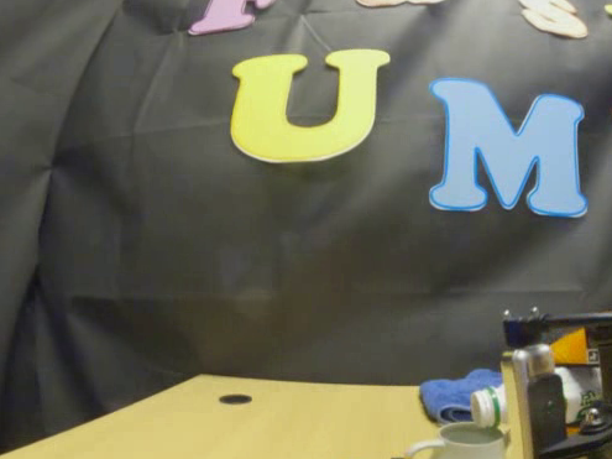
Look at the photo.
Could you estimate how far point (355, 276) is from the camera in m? The camera is 0.729 m from point (355, 276).
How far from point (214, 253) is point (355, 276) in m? ~0.280 m
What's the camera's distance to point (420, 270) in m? I'd estimate 0.711 m.
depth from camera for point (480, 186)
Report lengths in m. Its depth is about 0.717 m.
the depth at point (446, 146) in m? Estimated at 0.739 m.
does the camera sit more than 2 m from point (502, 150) No
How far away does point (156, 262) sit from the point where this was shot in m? Maybe 0.756 m.
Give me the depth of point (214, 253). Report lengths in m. I'd say 0.758 m.
